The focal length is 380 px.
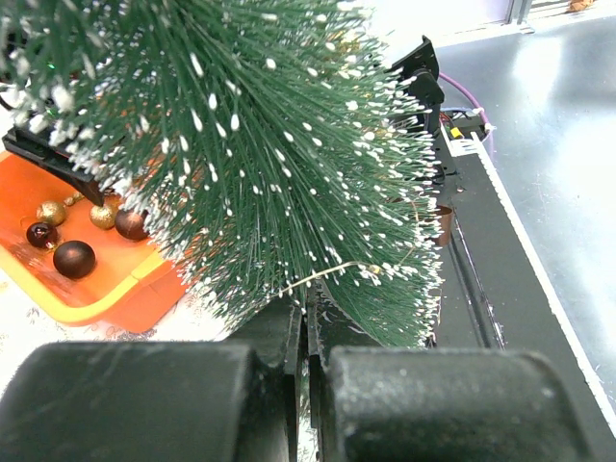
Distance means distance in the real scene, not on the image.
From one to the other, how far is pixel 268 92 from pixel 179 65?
0.061ft

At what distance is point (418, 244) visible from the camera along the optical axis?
0.120 m

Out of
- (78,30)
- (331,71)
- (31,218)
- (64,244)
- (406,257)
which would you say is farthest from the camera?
(31,218)

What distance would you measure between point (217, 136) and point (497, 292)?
383mm

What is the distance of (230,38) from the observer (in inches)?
3.04

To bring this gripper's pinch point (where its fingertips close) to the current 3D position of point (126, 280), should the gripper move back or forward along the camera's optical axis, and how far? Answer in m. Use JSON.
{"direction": "forward", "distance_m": 0.203}

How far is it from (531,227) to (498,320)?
13.2 cm

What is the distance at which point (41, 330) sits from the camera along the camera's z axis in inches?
18.24

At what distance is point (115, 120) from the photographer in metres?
0.079

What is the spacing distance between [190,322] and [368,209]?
379 mm

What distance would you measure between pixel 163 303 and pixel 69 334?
13.7 cm

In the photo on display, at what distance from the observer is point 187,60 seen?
7.6 centimetres

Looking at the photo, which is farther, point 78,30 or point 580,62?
point 580,62

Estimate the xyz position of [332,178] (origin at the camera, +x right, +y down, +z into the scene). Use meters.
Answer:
(0.006, -0.014, 0.096)

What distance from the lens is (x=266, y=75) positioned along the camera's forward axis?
0.265 ft

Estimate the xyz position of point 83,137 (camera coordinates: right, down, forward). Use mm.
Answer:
(-47, -20, 77)

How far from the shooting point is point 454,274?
411 millimetres

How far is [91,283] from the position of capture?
0.491 meters

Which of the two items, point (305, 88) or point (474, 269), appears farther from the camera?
point (474, 269)

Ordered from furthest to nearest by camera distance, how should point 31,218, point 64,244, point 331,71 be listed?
point 31,218 → point 64,244 → point 331,71

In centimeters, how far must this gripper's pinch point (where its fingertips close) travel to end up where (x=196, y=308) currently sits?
33.0

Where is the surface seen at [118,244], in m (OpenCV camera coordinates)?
(-0.271, 0.015, 0.530)

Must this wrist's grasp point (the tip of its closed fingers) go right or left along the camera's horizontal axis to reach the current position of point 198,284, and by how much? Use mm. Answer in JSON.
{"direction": "left", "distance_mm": 30}

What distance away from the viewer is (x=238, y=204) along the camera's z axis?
0.308ft

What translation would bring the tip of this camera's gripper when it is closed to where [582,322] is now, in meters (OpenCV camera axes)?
(0.263, 0.065, 0.205)

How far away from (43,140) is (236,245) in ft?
1.432
